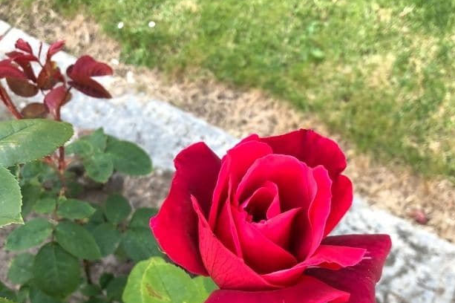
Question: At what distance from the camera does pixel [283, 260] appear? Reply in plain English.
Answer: It's roughly 352 millimeters from the lens.

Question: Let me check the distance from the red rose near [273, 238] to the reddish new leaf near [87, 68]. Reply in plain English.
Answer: Looks like 209 millimeters.

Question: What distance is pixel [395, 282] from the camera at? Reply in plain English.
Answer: Its depth is about 669 millimeters.

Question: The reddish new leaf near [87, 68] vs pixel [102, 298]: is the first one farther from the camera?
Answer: No.

